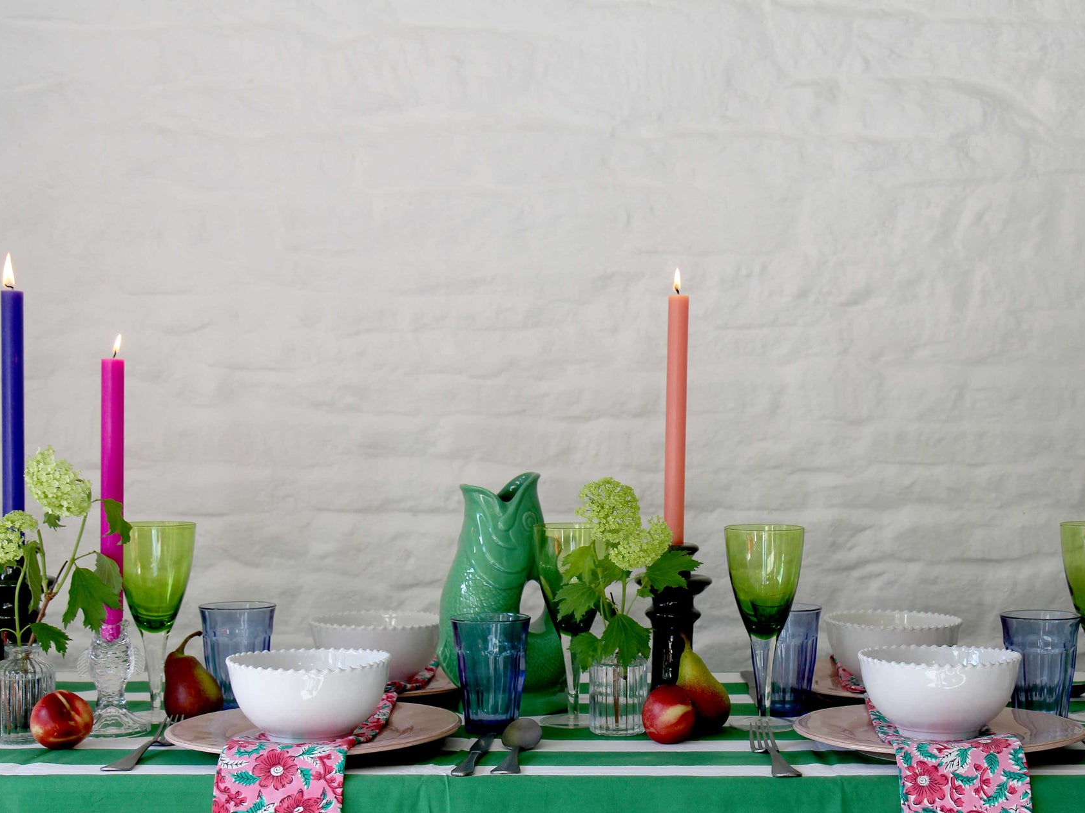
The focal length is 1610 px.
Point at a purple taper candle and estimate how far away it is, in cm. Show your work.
Position in the image: (11, 392)
Edge pixels: (11, 257), (11, 510)
Span in the image = 510 - 257 = 253 px
True span ≈ 25.4 cm
Depth = focal length × true span / span in the image = 1610 × 25.4 / 253 = 161.6 cm
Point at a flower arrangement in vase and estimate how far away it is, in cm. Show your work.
Position in the image: (612, 601)
Edge pixels: (612, 734), (622, 484)
Span in the image = √((622 - 612)² + (734 - 484)²) = 250 px
True span ≈ 24.5 cm
Depth = focal length × true span / span in the image = 1610 × 24.5 / 250 = 157.8 cm
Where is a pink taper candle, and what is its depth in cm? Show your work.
Position in the image: (111, 463)
Edge pixels: (111, 640), (117, 337)
Span in the image = √((117 - 111)² + (640 - 337)²) = 303 px
True span ≈ 30.7 cm
Depth = focal length × true span / span in the image = 1610 × 30.7 / 303 = 163.1 cm
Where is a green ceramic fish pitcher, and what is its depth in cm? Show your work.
Position in the image: (502, 581)
Edge pixels: (480, 488), (527, 714)
Span in the image = √((527 - 480)² + (714 - 488)²) = 231 px
True span ≈ 24.6 cm
Depth = focal length × true span / span in the image = 1610 × 24.6 / 231 = 171.5 cm
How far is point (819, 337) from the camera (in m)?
2.30
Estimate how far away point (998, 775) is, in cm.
138.2
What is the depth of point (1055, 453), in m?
2.33
